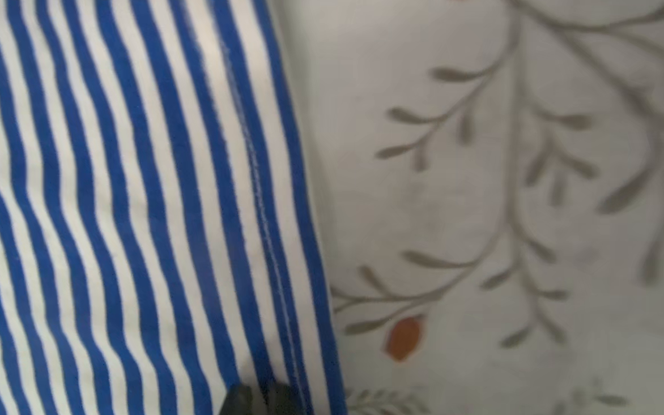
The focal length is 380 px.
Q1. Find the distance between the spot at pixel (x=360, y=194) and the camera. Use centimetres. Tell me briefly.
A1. From the lens, the spot at pixel (x=360, y=194) is about 9.0 cm away.

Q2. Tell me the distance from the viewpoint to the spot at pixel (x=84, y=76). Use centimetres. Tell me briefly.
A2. The spot at pixel (x=84, y=76) has a depth from the camera of 7.9 cm.

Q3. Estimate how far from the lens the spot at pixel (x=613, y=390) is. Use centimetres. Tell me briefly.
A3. Relative to the camera, the spot at pixel (x=613, y=390) sits at a depth of 9.7 cm.

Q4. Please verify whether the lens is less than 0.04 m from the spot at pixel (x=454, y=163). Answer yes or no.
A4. No

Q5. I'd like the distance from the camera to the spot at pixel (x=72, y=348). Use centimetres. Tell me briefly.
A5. The range from the camera to the spot at pixel (x=72, y=348) is 9.5 cm.

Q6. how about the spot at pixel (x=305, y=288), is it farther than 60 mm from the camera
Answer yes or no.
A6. Yes

